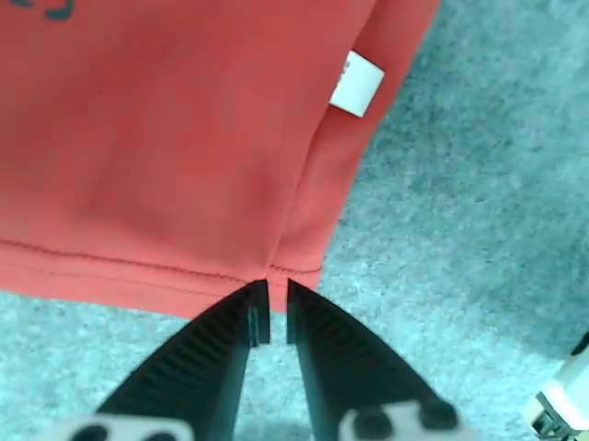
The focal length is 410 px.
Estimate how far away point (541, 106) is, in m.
0.147
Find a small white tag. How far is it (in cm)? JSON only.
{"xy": [356, 83], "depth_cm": 12.5}
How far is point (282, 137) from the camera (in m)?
0.122
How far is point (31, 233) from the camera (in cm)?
12.6
